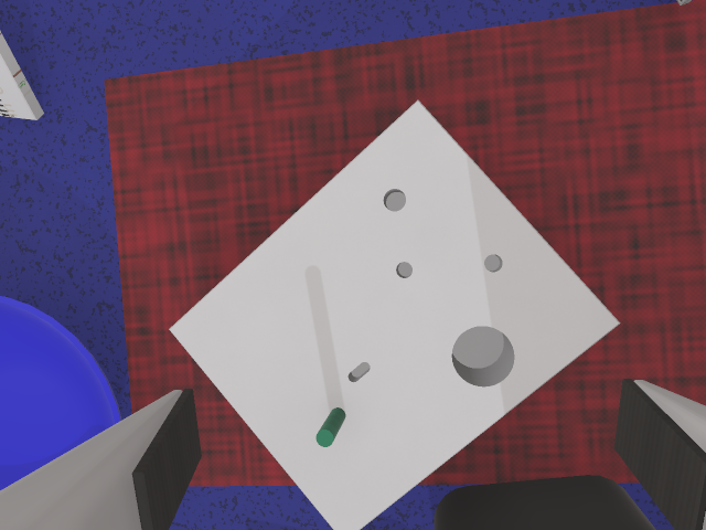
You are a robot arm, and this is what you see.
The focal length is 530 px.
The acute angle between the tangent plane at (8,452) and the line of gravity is 90°.
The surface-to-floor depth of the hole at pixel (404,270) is 12mm.
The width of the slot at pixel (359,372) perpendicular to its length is 4mm.
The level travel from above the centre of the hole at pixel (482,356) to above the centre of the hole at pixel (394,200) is 68mm.
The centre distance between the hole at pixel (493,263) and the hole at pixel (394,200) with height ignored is 44mm.
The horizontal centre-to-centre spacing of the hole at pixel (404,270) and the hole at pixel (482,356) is 44mm.
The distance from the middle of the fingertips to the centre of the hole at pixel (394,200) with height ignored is 57mm.
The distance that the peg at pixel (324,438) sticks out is 26mm.
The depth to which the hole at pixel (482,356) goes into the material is 31mm.
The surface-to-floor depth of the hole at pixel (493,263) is 9mm.
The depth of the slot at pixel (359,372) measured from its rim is 8mm.
